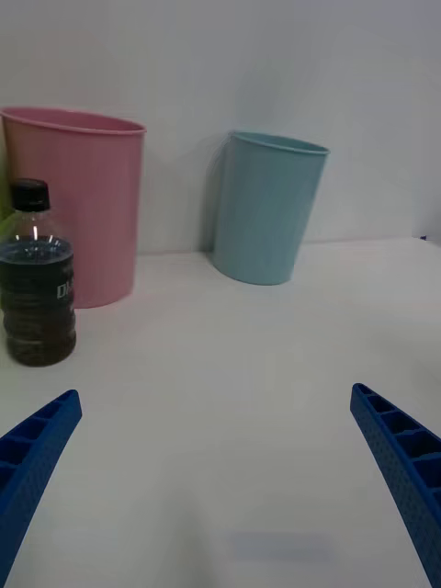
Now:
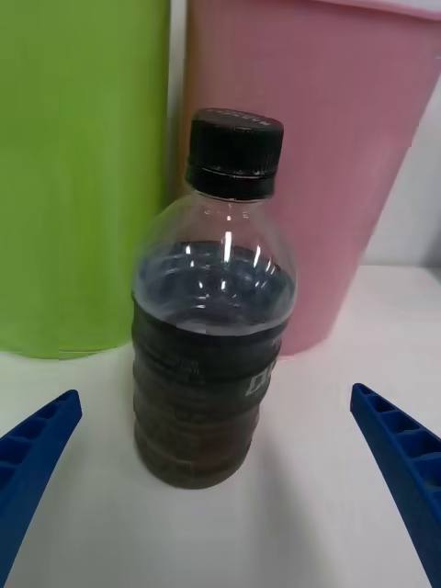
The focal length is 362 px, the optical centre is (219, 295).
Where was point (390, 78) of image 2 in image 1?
[108, 157]
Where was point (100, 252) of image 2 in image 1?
out of view
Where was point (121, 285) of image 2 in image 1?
out of view
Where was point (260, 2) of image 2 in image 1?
[39, 128]
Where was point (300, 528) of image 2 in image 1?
[102, 367]
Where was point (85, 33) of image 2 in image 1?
out of view
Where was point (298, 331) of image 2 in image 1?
[104, 289]
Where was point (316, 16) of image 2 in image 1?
[65, 136]
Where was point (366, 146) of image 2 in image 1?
[108, 186]
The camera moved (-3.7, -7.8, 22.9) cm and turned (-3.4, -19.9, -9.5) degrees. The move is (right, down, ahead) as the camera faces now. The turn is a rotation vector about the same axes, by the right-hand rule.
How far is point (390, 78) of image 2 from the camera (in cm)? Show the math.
Match in image 1: (108, 157)
Lens distortion: small
Without the rotation = (108, 157) rotated by (3.4, 19.9, 9.5) degrees = (261, 131)
Disparity in x = 261 - 390 = -129 px
Pixels from centre = 261 - 219 = 42 px
Depth = (focal length * move right - pixels from centre * move ahead) / disparity = (362 * (-3.7) - 42 * 22.9) / (-129) = (-1339.4 - 961.8) / (-129) = -2301.2 / (-129) = 17.8 cm
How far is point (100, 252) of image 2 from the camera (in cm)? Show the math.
Match in image 1: out of view, so can't triangulate
Estimated depth: about 22.6 cm
